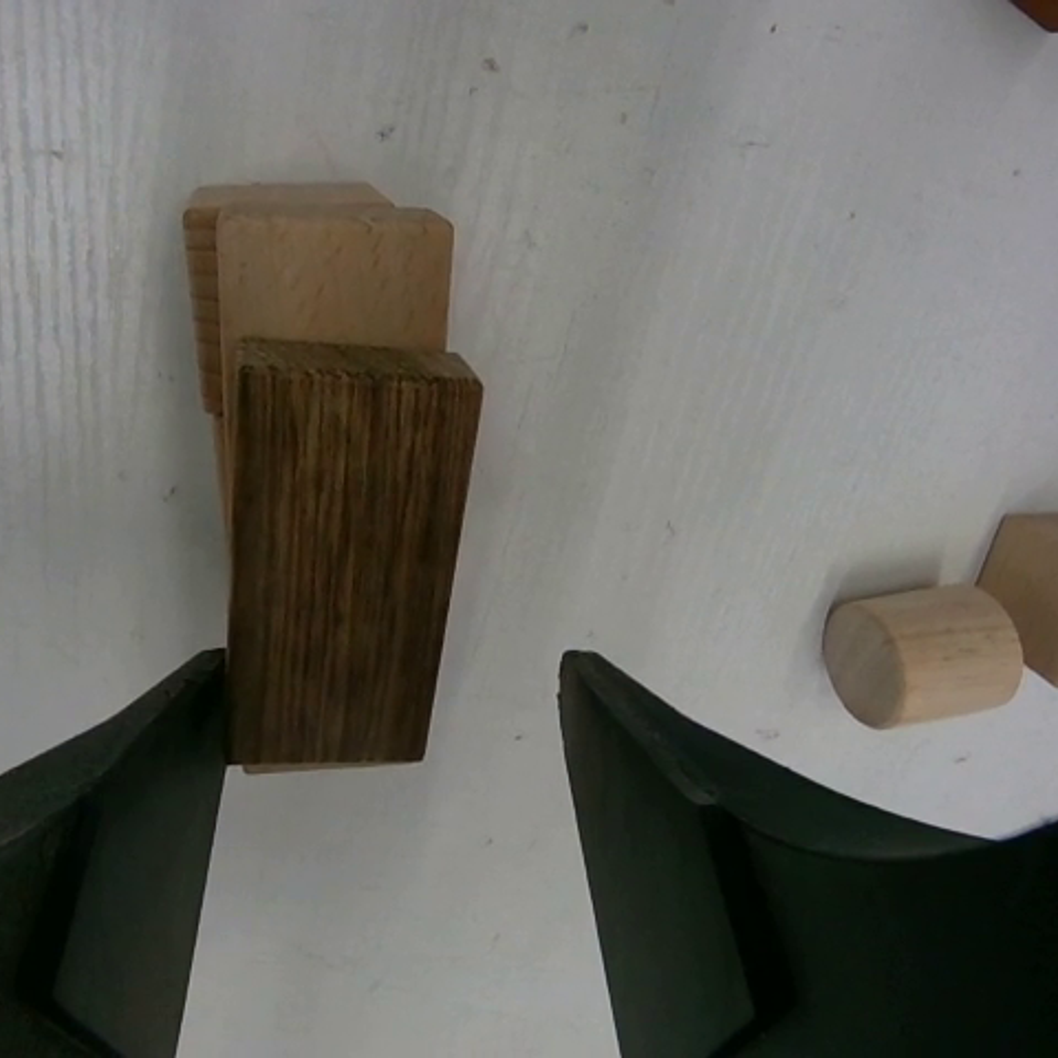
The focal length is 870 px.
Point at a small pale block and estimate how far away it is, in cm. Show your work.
Location: (1041, 567)
Edge pixels: (1038, 516), (1038, 671)
Size in pixels = 671 - 516 = 155 px
Physical size ≈ 3.5 cm
Distance = focal length * physical size / size in pixels = 870 * 3.5 / 155 = 19.6 cm
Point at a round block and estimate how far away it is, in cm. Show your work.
Location: (924, 655)
Edge pixels: (911, 591), (934, 719)
Size in pixels = sqrt((934 - 911)^2 + (719 - 591)^2) = 130 px
Physical size ≈ 2.8 cm
Distance = focal length * physical size / size in pixels = 870 * 2.8 / 130 = 18.7 cm
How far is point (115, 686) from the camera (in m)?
0.183
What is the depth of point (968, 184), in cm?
16.3
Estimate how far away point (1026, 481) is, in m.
0.198
